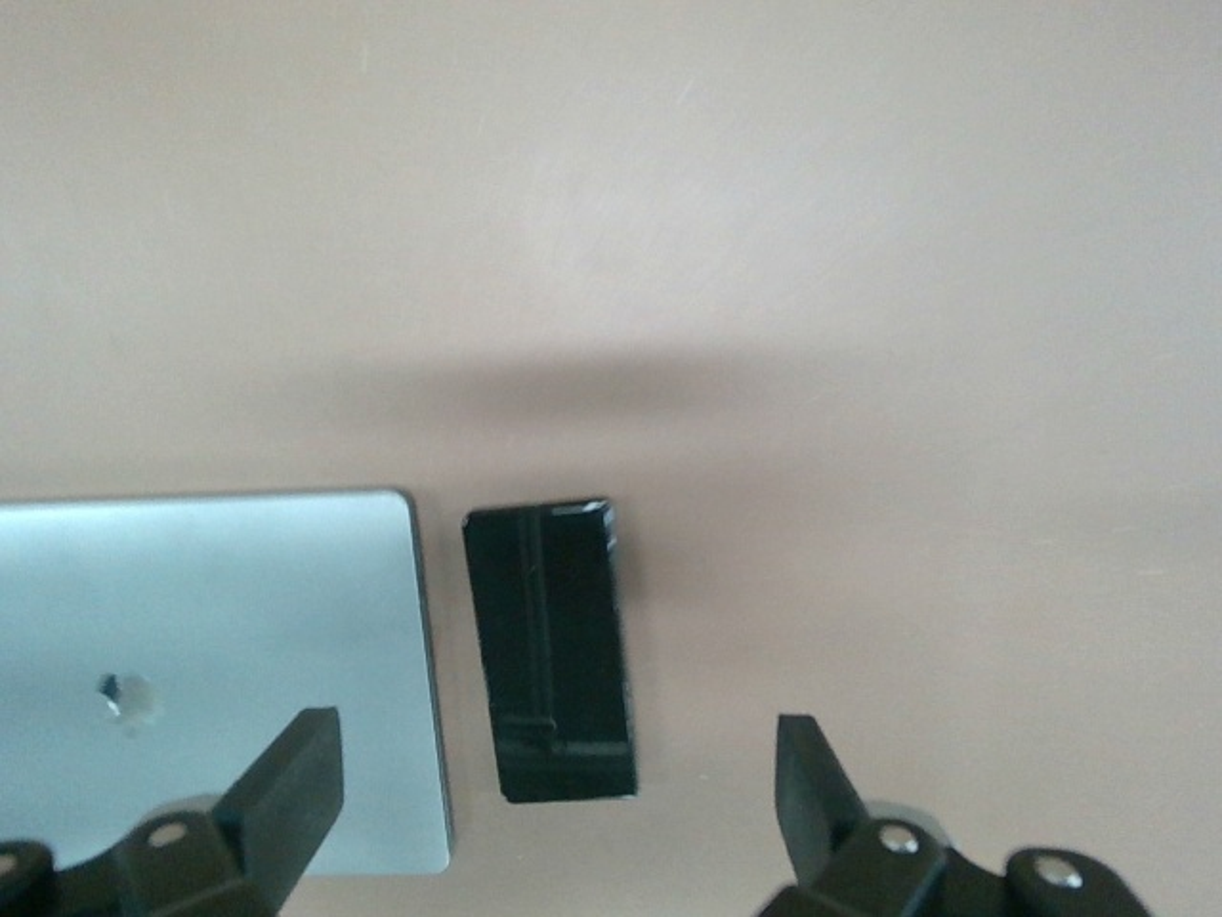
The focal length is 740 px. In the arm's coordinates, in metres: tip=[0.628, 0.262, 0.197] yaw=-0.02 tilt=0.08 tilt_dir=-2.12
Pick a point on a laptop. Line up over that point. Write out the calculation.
Laptop: pixel (172, 629)
Spot straight below the gripper: (604, 515)
Offset right in the picture ≈ -0.216 m
Offset up in the picture ≈ -0.057 m
Picture right, in the arm's axes = (cos(yaw), sin(yaw)) = (cos(-0.02), sin(-0.02)) = (1.000, -0.020)
Picture up, in the arm's axes = (-sin(yaw), cos(yaw)) = (0.020, 1.000)
Move = offset right · picture right + offset up · picture up = -0.216 · (1.000, -0.020) + (-0.057) · (0.020, 1.000) = (-0.217, -0.053) m
Target = tip + move = (0.628, 0.262) + (-0.217, -0.053) = (0.411, 0.209) m
Distance to move = √((-0.217)² + (-0.053)²) = 0.223 m
Lined up already (within 0.02 m)? 0.223 ≥ 0.02, so no
